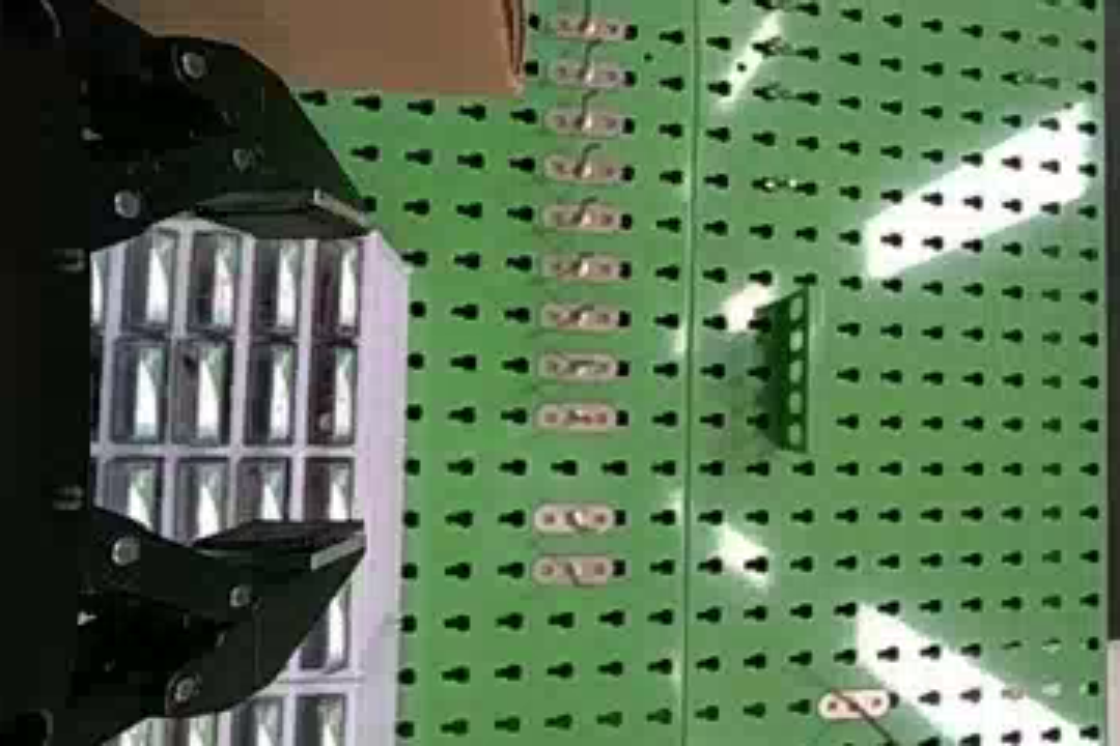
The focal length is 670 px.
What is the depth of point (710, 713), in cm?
77.1
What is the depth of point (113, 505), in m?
0.503
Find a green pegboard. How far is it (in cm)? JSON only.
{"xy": [857, 156], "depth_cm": 81.8}
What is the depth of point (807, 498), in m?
0.787
